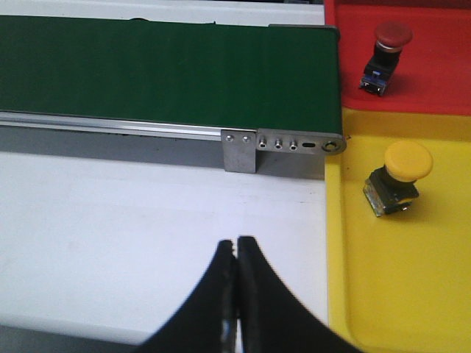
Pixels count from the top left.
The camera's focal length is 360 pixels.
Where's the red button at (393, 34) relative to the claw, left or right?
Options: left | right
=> right
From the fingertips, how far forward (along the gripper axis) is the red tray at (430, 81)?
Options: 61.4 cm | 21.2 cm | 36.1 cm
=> 36.1 cm
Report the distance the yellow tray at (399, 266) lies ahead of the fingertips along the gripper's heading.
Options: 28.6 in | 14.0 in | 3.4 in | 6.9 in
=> 6.9 in
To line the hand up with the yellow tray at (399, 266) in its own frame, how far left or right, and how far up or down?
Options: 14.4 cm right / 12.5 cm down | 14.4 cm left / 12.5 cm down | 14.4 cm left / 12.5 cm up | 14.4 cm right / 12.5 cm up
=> 14.4 cm right / 12.5 cm down
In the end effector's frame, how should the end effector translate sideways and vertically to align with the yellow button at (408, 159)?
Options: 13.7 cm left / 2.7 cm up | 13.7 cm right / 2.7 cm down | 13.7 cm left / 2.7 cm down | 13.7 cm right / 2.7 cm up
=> 13.7 cm right / 2.7 cm down
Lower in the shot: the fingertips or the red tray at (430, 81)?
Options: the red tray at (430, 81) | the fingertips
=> the fingertips
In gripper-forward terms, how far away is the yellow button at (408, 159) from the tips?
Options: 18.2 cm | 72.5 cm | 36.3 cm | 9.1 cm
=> 18.2 cm
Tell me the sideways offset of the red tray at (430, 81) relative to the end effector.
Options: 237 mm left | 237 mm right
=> 237 mm right
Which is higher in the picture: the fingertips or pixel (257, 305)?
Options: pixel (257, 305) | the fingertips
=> the fingertips
